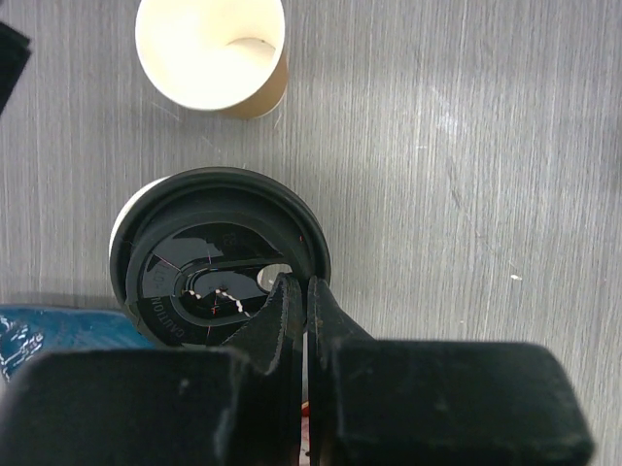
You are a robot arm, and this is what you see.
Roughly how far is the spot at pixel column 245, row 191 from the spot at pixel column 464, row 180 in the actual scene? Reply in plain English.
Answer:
The distance is about 20.8 cm.
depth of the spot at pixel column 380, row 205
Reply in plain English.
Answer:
Estimated at 30.2 cm.
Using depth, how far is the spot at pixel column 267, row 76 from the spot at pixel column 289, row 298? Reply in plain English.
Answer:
Roughly 14.7 cm.
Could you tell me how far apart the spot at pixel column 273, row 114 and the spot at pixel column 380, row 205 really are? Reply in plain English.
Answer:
Just about 11.2 cm.
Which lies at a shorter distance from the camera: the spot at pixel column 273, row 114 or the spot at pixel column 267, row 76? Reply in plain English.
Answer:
The spot at pixel column 267, row 76 is closest.
